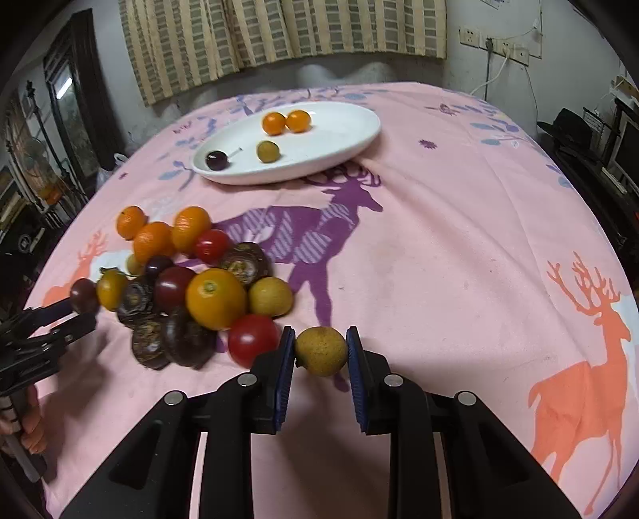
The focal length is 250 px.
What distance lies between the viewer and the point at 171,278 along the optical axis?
0.146 metres

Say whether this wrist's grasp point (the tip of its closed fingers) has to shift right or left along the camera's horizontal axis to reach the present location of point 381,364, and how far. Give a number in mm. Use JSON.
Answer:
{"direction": "right", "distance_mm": 22}

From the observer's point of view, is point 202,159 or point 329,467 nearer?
point 329,467

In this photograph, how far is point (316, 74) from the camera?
788 millimetres

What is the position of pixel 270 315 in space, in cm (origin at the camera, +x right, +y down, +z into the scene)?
(-3.1, 2.7, 14.8)

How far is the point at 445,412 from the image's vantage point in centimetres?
6.4

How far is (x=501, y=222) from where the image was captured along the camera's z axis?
0.575 ft

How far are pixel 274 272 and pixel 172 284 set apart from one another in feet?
0.243

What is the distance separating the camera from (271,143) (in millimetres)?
262

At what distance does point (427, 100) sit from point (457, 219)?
41.9 centimetres

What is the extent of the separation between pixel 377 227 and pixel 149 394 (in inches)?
8.48

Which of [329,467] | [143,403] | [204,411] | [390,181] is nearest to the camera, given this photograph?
[204,411]

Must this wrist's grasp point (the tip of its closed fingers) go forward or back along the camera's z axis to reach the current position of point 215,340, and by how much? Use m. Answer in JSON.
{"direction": "forward", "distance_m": 0.020}

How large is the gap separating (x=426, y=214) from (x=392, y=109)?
0.308 m

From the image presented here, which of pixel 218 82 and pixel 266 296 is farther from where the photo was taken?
pixel 218 82

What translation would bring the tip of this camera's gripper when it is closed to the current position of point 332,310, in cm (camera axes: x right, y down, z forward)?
(0.6, -1.2, 2.4)

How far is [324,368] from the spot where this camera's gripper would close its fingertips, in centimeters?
2.5

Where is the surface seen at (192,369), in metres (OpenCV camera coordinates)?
(-0.085, 0.064, 0.138)

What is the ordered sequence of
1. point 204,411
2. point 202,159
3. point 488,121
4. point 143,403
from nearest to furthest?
point 204,411
point 143,403
point 202,159
point 488,121

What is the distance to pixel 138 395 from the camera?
0.410ft

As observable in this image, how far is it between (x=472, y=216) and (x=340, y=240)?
0.122m

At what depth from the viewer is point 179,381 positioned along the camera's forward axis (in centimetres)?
13.2

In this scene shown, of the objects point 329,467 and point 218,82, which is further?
point 218,82

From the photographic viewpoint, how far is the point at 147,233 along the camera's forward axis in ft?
0.584

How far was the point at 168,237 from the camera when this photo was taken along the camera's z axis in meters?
0.188

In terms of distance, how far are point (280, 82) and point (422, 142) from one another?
913mm

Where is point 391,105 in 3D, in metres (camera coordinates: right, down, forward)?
(0.134, -0.316, 0.376)
